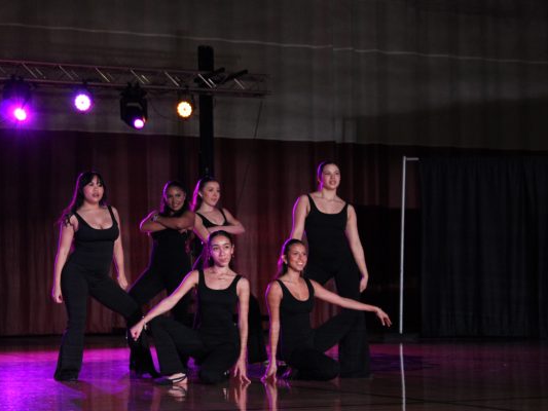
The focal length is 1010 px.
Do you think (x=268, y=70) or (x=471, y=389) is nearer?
(x=471, y=389)

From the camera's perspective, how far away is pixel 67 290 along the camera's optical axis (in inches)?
250

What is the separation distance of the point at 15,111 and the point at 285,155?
3.37 metres

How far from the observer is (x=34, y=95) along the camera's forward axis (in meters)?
11.2

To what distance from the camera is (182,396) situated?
18.0 ft

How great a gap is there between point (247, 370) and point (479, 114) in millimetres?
6829

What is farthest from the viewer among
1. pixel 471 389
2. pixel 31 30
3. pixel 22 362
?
pixel 31 30

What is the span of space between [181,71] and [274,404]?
627cm

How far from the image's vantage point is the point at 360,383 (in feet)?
20.1

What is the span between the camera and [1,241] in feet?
36.3

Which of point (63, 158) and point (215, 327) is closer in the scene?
point (215, 327)

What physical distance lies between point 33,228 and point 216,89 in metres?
2.54

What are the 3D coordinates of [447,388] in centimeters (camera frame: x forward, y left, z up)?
(572, -98, -103)

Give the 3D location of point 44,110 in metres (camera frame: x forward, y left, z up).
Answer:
(11.24, 2.54, 1.05)

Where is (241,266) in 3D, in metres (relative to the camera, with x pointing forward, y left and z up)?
(11.95, 0.39, -0.72)

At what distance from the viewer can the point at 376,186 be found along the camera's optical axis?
12.5 m

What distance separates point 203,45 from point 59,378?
6044 mm

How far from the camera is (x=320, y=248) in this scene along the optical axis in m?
6.75

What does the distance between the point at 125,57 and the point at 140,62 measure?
0.57ft

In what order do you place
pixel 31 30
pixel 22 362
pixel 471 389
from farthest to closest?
pixel 31 30 > pixel 22 362 > pixel 471 389

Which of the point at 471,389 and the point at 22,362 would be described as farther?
the point at 22,362

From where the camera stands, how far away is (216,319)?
628 cm

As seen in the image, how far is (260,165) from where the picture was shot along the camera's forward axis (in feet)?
39.6
